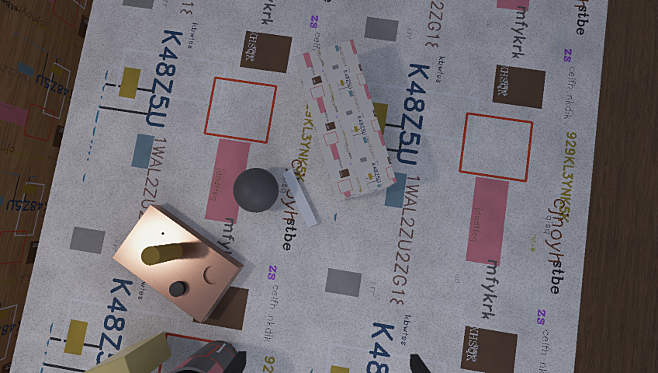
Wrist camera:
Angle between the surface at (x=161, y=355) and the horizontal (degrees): 90°
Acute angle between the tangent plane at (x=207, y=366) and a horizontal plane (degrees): 89°
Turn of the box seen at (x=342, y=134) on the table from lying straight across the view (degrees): 74°
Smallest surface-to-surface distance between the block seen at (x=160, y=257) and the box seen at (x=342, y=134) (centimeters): 15.5cm
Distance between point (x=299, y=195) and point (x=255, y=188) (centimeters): 7.1cm
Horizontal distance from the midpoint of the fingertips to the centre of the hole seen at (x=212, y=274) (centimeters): 16.5cm
